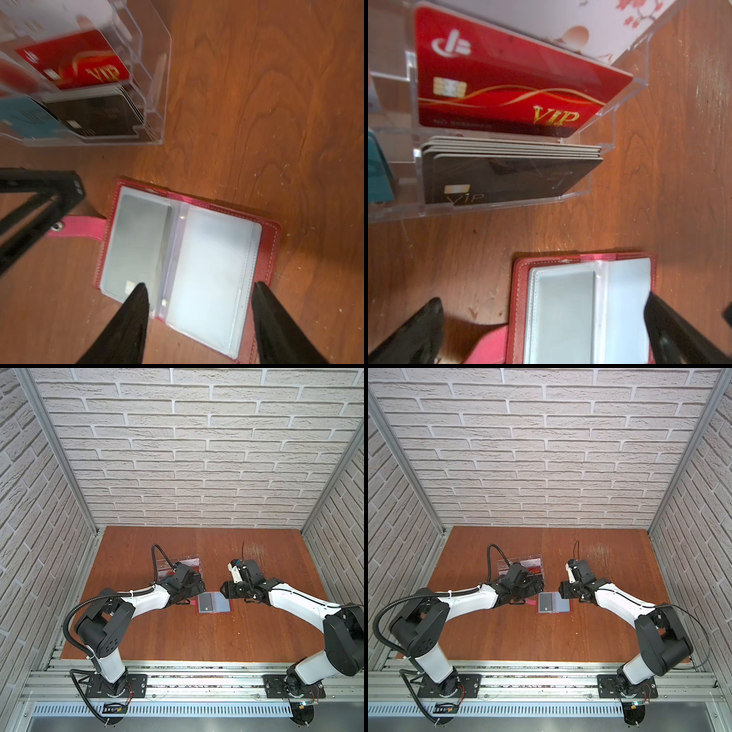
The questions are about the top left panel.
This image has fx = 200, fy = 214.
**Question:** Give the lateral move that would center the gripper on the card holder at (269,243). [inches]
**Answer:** For the card holder at (269,243): 2.1 inches right.

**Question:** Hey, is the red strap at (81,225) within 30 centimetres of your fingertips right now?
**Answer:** Yes.

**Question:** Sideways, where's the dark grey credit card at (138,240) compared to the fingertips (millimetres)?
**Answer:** For the dark grey credit card at (138,240): 54 millimetres left.

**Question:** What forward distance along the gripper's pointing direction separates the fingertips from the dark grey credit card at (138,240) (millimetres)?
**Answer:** 81 millimetres more.

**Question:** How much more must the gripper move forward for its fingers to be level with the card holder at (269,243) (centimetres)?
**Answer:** The card holder at (269,243): 5.3 centimetres.

